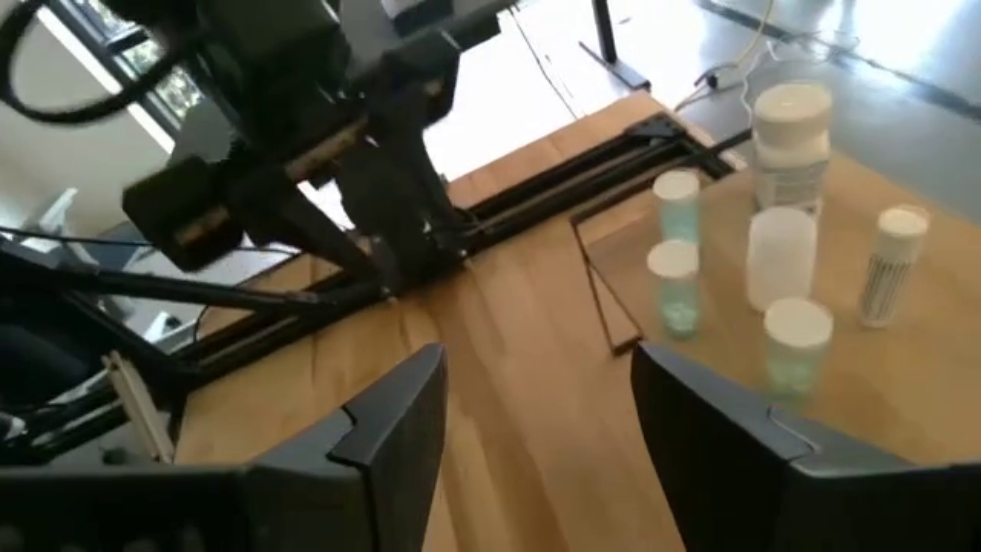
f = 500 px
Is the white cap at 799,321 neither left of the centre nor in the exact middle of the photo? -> yes
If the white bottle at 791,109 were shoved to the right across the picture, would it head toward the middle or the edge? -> the edge
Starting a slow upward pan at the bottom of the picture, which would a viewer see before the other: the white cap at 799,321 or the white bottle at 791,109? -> the white cap
